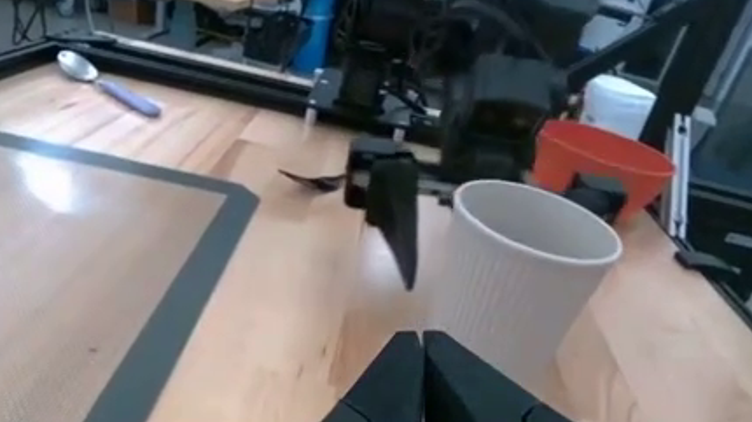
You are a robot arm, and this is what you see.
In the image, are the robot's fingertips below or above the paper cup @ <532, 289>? below
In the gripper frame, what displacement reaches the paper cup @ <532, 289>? right 6.3 centimetres / down 4.5 centimetres / forward 14.4 centimetres
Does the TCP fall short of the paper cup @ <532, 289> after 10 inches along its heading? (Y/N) N
